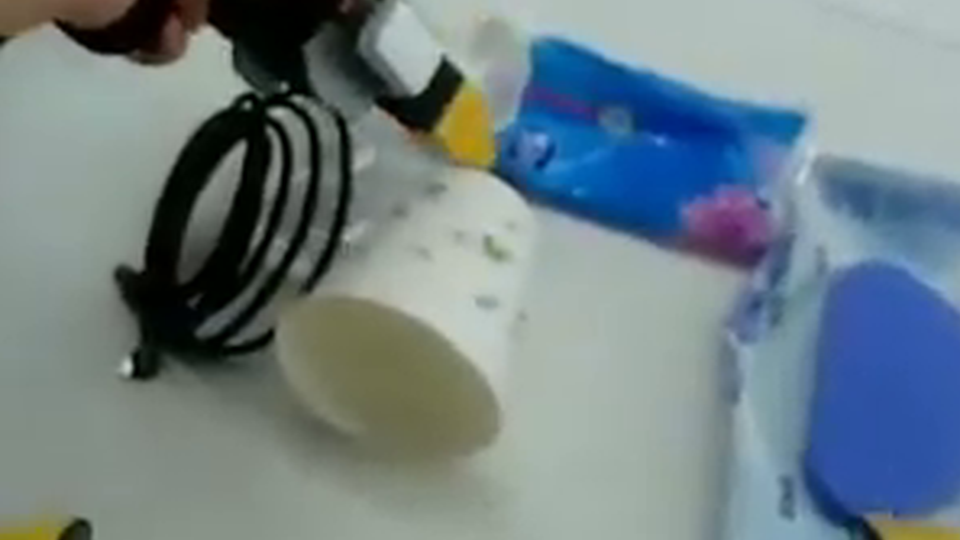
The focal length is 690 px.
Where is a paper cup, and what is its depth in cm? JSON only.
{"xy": [395, 354], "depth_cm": 18.2}
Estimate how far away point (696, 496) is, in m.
0.194
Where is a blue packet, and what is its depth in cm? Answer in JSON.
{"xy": [625, 147], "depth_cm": 29.1}
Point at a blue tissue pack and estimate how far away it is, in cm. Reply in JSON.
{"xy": [890, 276], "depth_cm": 23.1}
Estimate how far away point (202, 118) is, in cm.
37.0
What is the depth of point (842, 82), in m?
0.352
